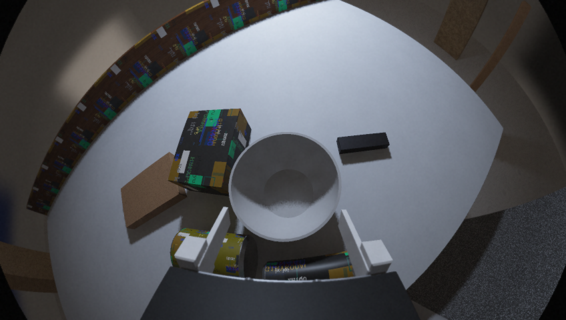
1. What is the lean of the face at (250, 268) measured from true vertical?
about 0°
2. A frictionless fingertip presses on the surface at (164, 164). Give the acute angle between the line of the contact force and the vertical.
about 0°
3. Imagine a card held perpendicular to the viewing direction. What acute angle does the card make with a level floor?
about 23°
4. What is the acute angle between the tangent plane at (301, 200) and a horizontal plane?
about 0°
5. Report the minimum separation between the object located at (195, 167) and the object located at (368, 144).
about 0.152 m
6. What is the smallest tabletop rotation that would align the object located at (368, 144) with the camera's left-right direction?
about 5°
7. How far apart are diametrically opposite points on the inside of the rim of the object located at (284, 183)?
about 0.136 m
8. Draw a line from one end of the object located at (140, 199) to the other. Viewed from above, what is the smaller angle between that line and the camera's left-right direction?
about 29°
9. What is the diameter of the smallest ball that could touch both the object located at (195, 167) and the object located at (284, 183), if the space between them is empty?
about 0.008 m
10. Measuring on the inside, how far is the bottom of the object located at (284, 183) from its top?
about 0.061 m
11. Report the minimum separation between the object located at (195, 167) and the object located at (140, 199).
about 0.010 m
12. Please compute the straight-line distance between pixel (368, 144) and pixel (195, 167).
about 0.269 m
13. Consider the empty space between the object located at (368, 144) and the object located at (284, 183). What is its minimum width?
about 0.044 m
